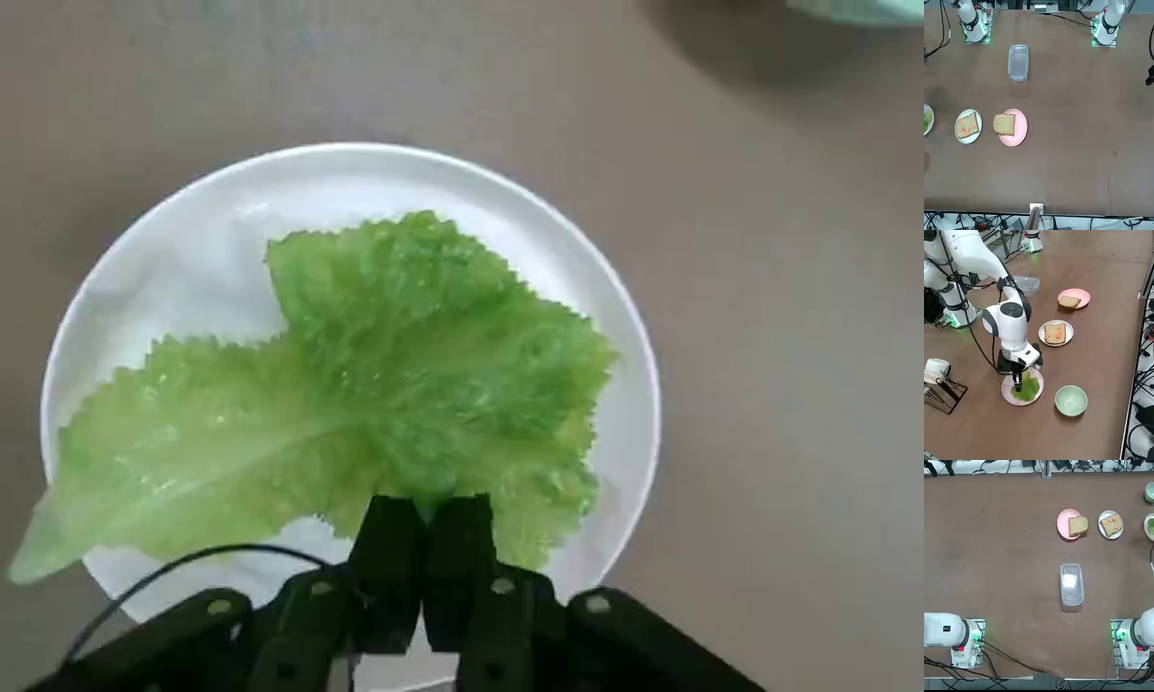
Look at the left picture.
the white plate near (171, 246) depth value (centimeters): 15
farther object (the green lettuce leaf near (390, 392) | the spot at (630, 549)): spot at (630, 549)
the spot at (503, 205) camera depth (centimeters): 16
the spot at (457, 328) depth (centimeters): 14
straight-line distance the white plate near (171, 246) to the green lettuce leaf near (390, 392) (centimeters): 7
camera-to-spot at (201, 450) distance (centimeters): 14
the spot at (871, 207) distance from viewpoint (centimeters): 19
